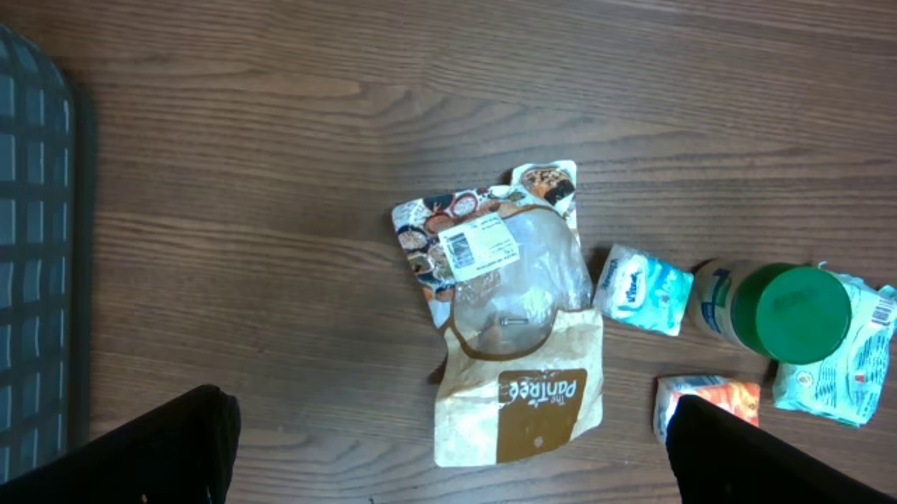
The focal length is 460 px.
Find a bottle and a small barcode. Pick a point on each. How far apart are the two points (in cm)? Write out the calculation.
Bottle: at (774, 307), depth: about 29.4 cm
Small barcode: at (463, 256), depth: about 31.5 cm
Offset in the image plane: about 20.5 cm
Depth offset = 31.5 - 29.4 = 2.1 cm
Total distance = sqrt(offset in the image plane^2 + depth offset^2) = sqrt(20.5^2 + 2.1^2) = 20.6 cm
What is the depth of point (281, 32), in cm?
35.1
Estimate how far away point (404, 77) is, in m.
0.357
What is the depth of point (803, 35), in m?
0.370
